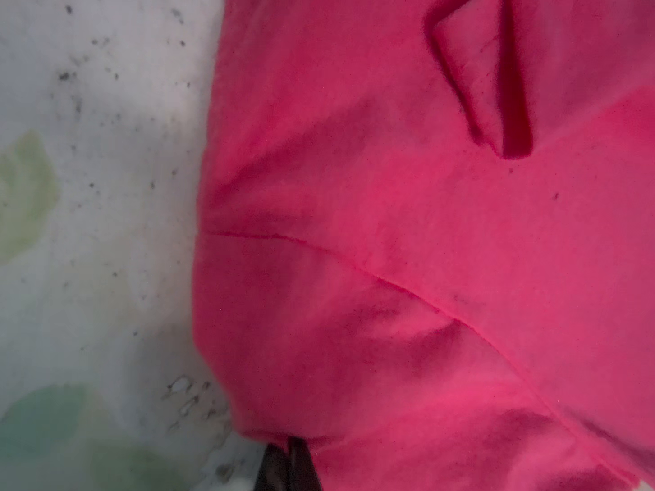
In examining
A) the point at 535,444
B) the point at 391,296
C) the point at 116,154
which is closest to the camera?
the point at 116,154

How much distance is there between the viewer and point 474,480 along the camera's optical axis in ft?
0.361

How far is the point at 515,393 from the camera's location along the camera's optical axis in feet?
0.377

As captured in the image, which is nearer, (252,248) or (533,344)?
(252,248)

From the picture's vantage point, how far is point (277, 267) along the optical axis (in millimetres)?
86

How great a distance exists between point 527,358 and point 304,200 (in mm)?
96

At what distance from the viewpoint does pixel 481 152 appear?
0.106 metres

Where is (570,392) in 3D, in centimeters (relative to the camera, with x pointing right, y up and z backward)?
(9.1, -5.2, -12.5)

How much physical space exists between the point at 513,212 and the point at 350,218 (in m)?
0.059

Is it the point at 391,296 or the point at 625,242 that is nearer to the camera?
the point at 391,296

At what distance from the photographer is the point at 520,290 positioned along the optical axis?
11.4 cm

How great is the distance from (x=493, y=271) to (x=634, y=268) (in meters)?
0.067

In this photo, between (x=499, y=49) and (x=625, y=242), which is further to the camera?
(x=625, y=242)

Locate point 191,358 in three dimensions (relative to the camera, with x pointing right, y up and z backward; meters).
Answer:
(-0.040, -0.031, -0.082)

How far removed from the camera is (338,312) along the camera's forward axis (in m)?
0.092

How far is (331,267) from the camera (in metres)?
0.090

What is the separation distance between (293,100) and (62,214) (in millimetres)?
67

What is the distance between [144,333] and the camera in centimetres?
7.7

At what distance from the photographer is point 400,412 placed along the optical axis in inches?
3.83

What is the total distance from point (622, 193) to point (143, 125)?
0.536 ft

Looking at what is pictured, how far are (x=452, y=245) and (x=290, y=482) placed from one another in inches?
3.11

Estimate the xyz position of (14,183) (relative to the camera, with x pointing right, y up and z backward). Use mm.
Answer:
(-77, 15, -65)

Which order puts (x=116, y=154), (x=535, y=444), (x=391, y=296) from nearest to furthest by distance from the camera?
(x=116, y=154), (x=391, y=296), (x=535, y=444)
